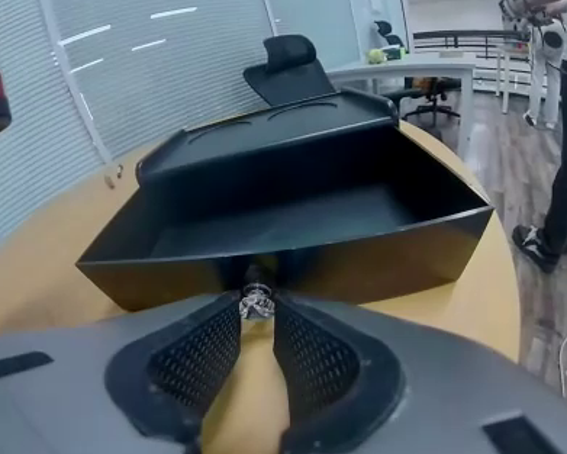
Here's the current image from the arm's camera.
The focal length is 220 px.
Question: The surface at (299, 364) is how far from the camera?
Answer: 9.5 cm.

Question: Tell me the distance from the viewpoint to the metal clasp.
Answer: 11.2 cm.

